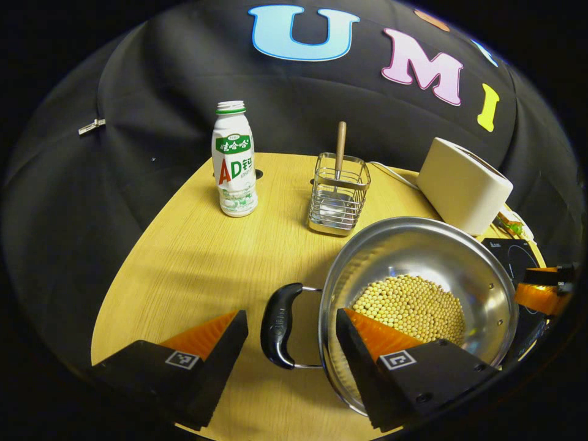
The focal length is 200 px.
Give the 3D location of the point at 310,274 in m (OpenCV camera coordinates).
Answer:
(0.020, 0.075, 0.236)

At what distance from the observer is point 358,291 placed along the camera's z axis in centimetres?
20.3

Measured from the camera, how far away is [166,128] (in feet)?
1.41

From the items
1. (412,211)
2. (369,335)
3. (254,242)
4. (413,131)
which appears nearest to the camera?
(369,335)

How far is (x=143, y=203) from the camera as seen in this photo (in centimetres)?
49.4

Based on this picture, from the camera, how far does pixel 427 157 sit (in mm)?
389

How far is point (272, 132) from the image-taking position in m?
0.54

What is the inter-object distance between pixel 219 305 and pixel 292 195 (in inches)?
9.93

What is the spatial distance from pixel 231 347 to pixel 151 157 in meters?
0.63

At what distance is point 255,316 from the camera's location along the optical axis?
18.3cm

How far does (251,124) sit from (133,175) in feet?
1.33

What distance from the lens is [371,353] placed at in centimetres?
7.4

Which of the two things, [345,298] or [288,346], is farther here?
[345,298]

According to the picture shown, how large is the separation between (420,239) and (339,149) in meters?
0.20

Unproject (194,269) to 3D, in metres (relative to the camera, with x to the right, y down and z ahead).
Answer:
(-0.124, 0.069, 0.218)

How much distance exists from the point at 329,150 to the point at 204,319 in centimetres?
61.0

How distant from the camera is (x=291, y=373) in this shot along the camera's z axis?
0.13m

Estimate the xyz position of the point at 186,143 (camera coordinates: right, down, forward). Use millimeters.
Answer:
(-321, -262, 487)

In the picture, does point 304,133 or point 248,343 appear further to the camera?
point 304,133

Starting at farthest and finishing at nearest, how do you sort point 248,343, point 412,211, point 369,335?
point 412,211, point 248,343, point 369,335

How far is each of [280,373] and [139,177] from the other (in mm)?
649

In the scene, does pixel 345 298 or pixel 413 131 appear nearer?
pixel 345 298

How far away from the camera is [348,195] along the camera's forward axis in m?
0.25
